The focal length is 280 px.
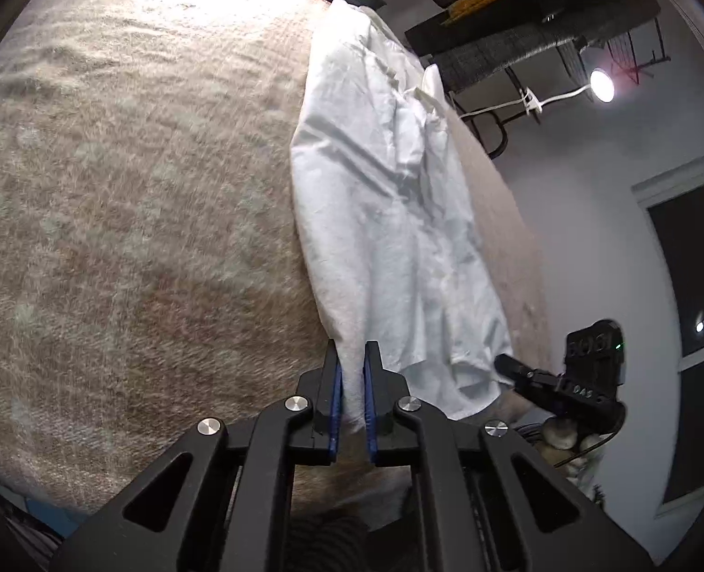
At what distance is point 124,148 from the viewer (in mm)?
94

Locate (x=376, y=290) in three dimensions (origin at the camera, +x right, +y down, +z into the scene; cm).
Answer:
(1.5, 0.3, 16.9)

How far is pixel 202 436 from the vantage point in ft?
0.202

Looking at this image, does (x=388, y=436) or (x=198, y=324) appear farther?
(x=198, y=324)

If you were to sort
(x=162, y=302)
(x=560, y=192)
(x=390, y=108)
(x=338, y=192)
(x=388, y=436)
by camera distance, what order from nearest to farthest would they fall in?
(x=388, y=436)
(x=162, y=302)
(x=338, y=192)
(x=390, y=108)
(x=560, y=192)

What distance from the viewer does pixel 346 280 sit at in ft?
0.464

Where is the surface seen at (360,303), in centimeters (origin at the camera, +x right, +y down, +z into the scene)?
(0.4, 0.9, 14.0)

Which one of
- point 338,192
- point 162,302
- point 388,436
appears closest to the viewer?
point 388,436

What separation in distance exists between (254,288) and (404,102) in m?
0.247

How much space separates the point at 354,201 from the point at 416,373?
4.59 inches

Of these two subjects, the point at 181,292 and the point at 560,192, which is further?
the point at 560,192

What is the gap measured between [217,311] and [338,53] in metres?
0.252

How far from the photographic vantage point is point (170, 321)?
0.330 feet

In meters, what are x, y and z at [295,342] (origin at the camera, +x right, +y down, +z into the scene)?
(-0.028, 0.028, 0.139)

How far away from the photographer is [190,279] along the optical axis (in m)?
0.111

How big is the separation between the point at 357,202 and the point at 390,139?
0.297ft

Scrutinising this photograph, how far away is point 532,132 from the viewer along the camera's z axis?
4.248 feet

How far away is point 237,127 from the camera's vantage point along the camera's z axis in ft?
0.456

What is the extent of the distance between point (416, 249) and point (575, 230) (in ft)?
4.469

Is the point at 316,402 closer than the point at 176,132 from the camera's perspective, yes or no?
Yes

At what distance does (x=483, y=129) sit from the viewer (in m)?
1.222

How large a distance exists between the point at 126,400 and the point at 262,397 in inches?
2.51

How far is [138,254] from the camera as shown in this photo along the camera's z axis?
0.096 m
